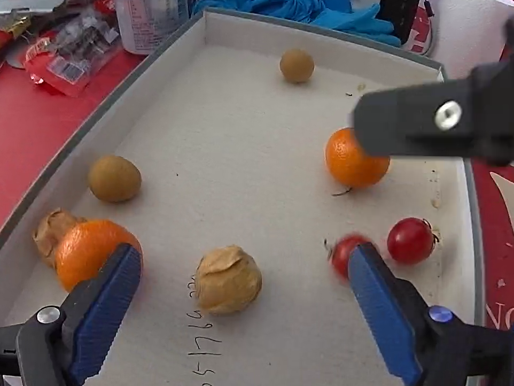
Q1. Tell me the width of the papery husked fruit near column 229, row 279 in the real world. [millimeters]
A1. 27 millimeters

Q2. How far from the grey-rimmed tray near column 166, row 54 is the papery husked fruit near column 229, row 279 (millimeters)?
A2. 168 millimeters

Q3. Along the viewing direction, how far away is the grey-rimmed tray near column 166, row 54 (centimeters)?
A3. 22.2 centimeters

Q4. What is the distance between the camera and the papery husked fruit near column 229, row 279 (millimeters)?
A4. 118 millimeters

